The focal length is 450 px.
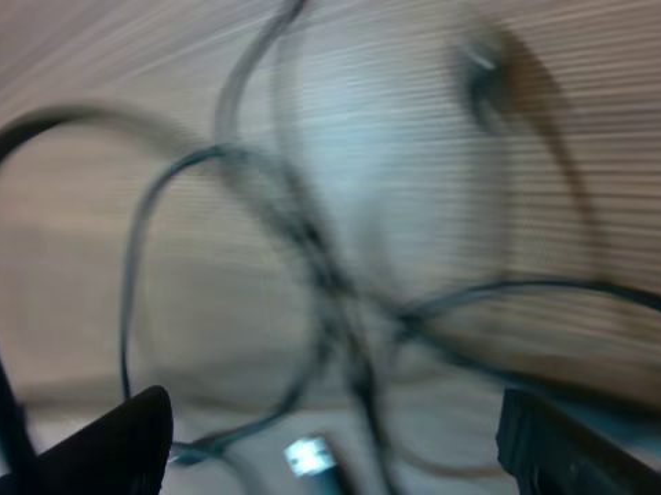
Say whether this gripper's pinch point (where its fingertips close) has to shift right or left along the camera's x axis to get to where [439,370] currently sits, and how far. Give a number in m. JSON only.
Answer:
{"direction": "right", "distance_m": 0.033}

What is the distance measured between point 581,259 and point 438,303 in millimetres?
45

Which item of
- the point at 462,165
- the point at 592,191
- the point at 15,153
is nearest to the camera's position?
the point at 592,191

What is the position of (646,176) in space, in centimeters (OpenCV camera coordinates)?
(7.9, -1.8, 10.8)

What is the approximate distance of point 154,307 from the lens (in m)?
0.26

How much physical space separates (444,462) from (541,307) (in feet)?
0.20

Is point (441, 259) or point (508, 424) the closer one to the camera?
point (508, 424)

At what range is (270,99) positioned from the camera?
0.635 ft

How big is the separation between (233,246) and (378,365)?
0.09 meters

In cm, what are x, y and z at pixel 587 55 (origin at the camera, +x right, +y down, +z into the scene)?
(6.8, -5.1, 11.6)

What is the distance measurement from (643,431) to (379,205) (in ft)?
0.33

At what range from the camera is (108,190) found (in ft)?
0.96

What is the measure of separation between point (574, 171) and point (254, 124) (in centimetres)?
13.4

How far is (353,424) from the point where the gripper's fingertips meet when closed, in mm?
80

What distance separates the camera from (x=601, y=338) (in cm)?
11.5

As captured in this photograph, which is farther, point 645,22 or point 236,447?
point 236,447

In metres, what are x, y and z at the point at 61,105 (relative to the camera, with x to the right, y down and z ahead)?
(-0.203, -0.108, 0.340)

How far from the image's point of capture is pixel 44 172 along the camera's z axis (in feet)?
1.20

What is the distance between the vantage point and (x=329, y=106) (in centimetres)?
17.3

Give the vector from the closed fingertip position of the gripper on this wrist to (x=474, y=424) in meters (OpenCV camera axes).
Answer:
(0.042, 0.021, 0.043)

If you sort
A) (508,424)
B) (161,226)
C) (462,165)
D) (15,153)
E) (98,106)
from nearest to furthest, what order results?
(508,424) → (462,165) → (161,226) → (98,106) → (15,153)

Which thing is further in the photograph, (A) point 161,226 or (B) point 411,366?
(A) point 161,226

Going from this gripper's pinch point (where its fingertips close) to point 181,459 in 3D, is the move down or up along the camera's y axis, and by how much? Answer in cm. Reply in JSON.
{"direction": "down", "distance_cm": 8.1}

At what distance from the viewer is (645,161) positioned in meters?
0.11

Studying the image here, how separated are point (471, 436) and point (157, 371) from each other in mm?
186

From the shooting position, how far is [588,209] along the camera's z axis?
4.57 inches

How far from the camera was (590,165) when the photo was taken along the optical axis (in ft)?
0.38
